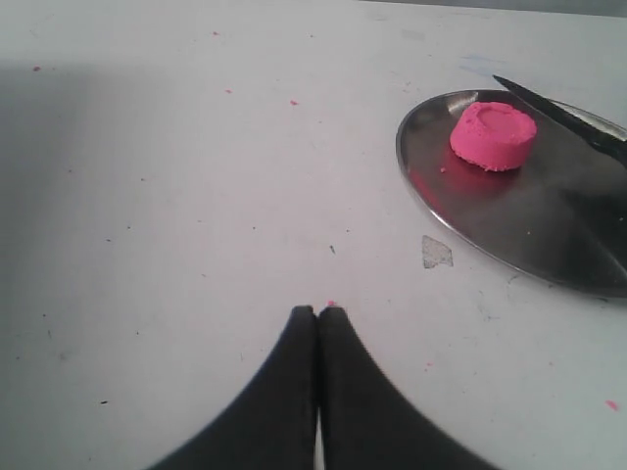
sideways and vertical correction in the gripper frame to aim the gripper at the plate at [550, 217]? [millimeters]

right by 182, then down by 63

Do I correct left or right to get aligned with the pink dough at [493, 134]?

right

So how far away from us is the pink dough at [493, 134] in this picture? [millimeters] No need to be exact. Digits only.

398

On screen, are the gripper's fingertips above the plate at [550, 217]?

no

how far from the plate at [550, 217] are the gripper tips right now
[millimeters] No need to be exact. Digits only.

316

